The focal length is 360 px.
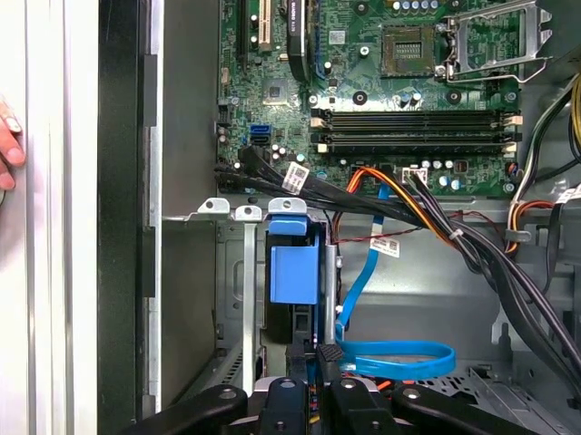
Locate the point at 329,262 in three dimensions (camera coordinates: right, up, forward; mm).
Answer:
(19, -19, 175)

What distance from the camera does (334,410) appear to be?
0.105 meters

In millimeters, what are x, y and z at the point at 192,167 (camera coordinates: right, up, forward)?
(-65, 38, 243)

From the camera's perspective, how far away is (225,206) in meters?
0.166

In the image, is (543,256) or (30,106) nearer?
(543,256)

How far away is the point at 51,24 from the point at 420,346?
0.431 m

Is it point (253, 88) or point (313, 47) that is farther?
point (253, 88)

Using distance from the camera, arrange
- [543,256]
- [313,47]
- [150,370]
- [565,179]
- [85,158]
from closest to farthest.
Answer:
[150,370]
[543,256]
[313,47]
[565,179]
[85,158]

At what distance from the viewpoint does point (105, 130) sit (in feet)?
0.510

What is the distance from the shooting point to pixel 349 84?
300 millimetres

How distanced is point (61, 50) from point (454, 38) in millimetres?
363

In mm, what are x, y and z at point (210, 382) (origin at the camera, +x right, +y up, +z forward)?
(-54, -111, 247)

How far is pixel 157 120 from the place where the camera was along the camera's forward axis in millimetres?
160

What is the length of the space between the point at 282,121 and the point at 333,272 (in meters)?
0.173

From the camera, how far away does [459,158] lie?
11.36 inches

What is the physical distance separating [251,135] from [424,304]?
20.9 centimetres

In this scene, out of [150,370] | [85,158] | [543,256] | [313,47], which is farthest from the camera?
[85,158]

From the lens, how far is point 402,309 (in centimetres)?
31.6

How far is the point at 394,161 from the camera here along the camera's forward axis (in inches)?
11.42

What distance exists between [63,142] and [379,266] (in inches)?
12.85

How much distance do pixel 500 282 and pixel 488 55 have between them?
0.189 metres

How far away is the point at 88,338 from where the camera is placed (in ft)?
1.152

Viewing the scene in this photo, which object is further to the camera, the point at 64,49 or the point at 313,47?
the point at 64,49
